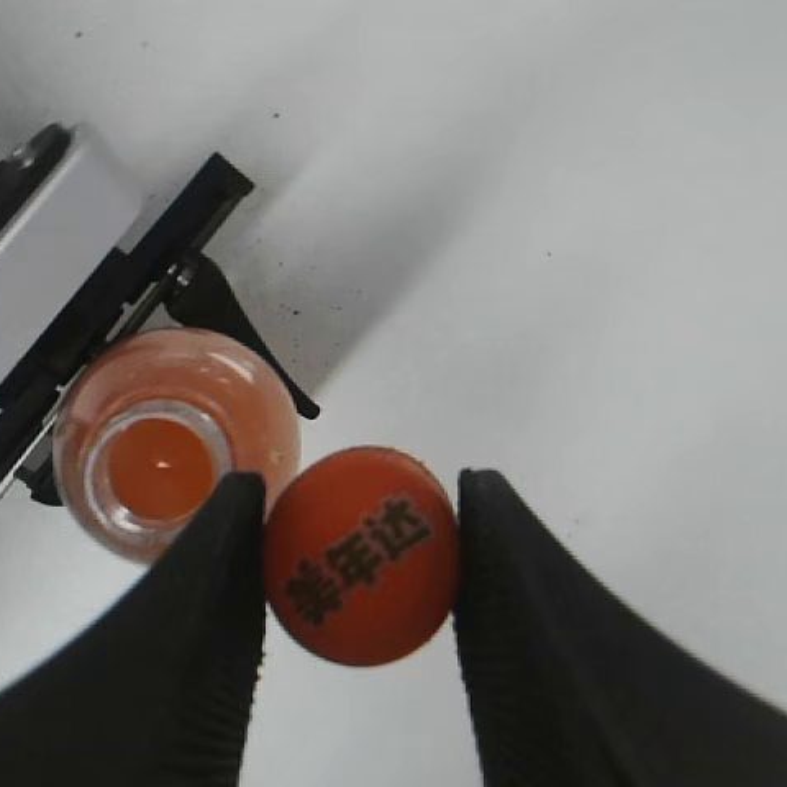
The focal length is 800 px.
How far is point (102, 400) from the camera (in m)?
0.175
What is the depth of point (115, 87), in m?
0.380
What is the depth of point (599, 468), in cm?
39.9
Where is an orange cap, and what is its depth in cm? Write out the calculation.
Pixel: (361, 553)
Edges: (360, 446), (360, 666)
Size in the image = 666 - 446 = 220 px
True size ≈ 2.9 cm
Depth = focal length · true size / size in the image = 800 · 2.9 / 220 = 10.5 cm
